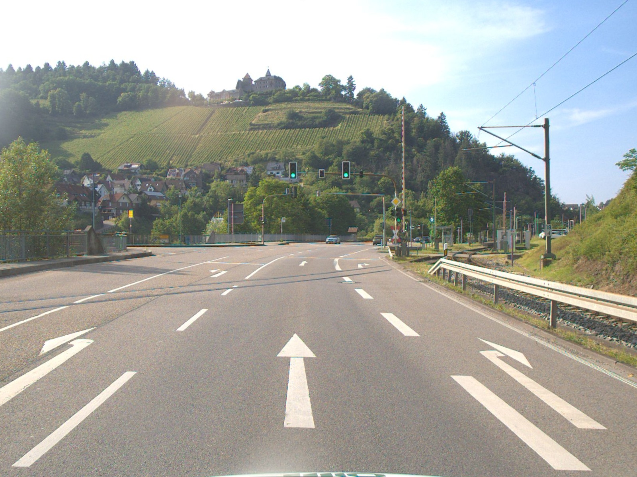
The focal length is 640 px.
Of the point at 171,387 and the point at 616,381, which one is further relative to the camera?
the point at 616,381

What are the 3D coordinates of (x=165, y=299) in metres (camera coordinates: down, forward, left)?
(1.38, 15.07, 3.61)

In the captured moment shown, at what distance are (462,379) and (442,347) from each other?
2.28 meters

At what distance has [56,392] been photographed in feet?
20.1

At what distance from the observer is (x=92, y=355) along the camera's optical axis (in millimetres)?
8121

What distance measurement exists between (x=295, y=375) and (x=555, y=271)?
25.7 metres

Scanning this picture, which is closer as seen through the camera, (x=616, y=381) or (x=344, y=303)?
(x=616, y=381)

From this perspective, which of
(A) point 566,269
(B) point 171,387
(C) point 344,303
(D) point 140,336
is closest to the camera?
(B) point 171,387

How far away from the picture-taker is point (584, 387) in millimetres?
7011

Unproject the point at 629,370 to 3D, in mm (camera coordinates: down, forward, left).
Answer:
(1545, 8011, -3816)

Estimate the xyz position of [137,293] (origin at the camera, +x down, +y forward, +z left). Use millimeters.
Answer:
(1358, 16390, 4638)

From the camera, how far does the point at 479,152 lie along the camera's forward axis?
34478mm

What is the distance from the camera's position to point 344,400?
6163mm

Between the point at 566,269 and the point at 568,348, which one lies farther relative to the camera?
the point at 566,269

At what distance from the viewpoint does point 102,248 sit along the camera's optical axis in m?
34.2

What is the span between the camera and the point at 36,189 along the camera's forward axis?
2604 centimetres

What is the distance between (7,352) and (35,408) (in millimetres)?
2936

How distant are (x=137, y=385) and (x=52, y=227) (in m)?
24.6

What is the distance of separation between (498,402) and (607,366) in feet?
9.85

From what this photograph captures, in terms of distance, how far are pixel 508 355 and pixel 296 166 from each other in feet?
138

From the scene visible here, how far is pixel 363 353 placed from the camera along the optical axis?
8674 millimetres

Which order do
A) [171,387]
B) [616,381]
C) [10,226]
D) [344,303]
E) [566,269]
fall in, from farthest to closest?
1. [566,269]
2. [10,226]
3. [344,303]
4. [616,381]
5. [171,387]

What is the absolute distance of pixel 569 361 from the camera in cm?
858
